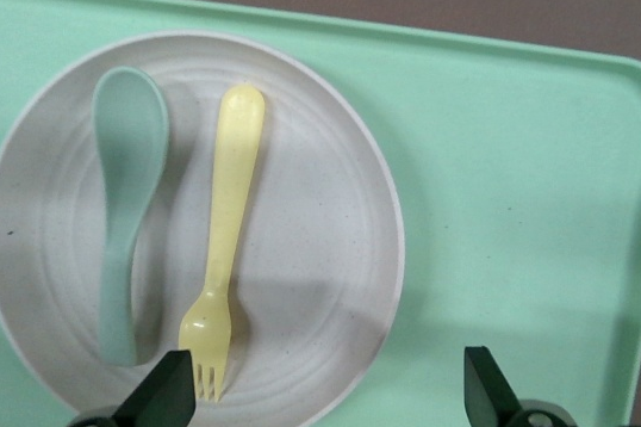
1. I'd like the distance from the camera to the plate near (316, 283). Roughly is fine.
23 cm.
2. What left-right and up-down translation of the end effector aligns it with the tray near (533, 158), leaving depth alone? Roughly is fine.
Right 10 cm, up 7 cm.
3. Tell me how much farther the gripper must advance to line up with the fork. Roughly is fine.
6 cm.
4. Along the approach direction, how far is the teal spoon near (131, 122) past the fingertips? Roughly is fine.
6 cm.
5. How far must you still advance to be level with the tray? Roughly is fine.
7 cm.
6. Tell me if the teal spoon is further right than the fingers. True or false?
False.
7. Give me the in-plane correction for aiming the gripper at the plate. Roughly is fine.
Left 1 cm, up 1 cm.
8. Does the ray from the fingers go within 4 cm of the fork? True or false?
False.
